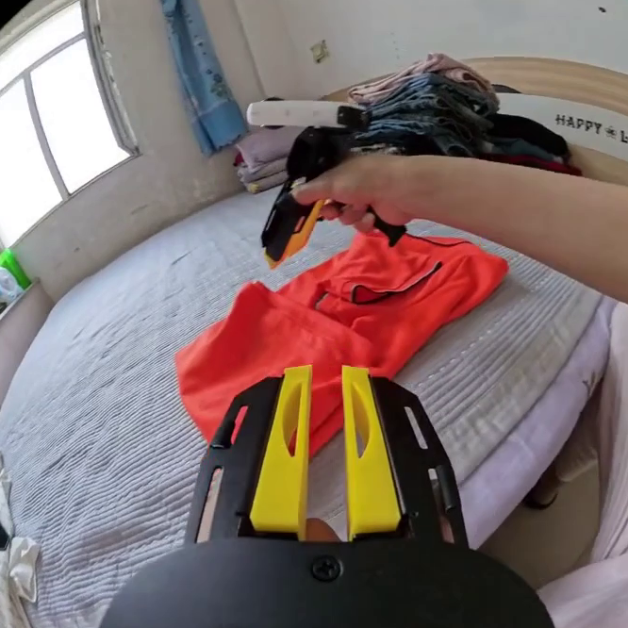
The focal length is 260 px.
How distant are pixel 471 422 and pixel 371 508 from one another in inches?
8.22

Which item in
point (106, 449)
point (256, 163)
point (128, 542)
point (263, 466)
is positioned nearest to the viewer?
point (263, 466)

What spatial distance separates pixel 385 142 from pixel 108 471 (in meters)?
0.921

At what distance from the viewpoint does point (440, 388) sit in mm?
244

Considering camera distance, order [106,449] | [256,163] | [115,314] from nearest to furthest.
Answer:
[106,449], [115,314], [256,163]

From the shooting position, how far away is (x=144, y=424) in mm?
308

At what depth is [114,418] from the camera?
338mm

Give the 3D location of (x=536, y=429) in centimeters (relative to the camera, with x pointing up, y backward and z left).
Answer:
(-10.4, -18.3, -21.7)

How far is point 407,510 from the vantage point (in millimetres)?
54

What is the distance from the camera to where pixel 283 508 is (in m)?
0.057

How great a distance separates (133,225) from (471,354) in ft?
7.075

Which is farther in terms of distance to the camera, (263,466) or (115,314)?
(115,314)

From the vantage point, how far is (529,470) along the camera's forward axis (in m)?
0.161

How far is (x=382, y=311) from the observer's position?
335 millimetres

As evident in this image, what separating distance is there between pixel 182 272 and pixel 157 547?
0.752 meters

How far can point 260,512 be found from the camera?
0.183 ft

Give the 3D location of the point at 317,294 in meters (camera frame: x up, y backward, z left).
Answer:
(0.028, -0.378, -0.004)

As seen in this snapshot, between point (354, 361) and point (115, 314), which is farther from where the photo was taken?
point (115, 314)

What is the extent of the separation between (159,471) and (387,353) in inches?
11.69

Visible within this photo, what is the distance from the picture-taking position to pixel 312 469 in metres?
0.215

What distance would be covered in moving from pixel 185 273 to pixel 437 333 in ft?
2.396

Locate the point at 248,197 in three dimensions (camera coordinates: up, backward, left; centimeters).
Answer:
(71.7, -154.3, 40.1)

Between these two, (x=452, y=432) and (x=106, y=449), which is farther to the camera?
(x=106, y=449)
